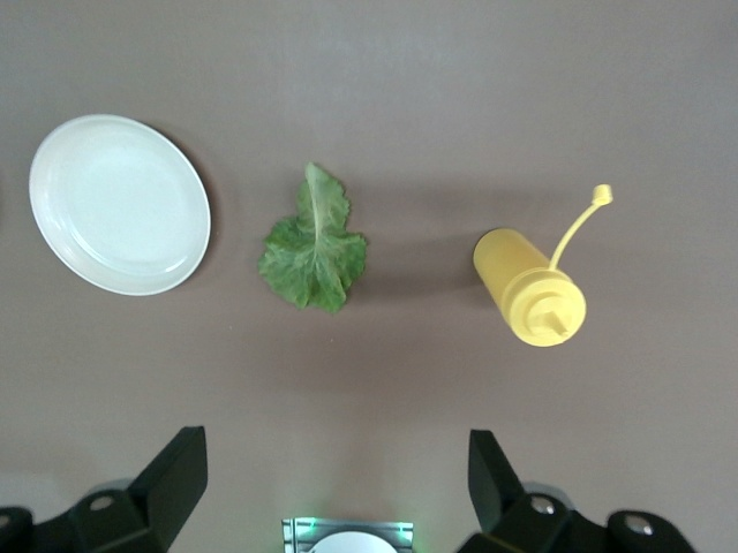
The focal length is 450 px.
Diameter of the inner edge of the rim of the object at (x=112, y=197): 18.7 cm
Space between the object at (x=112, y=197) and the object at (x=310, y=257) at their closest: 6.0 cm
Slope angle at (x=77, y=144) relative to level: 15°
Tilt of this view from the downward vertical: 19°
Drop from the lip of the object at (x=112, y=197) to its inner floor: 1.5 cm
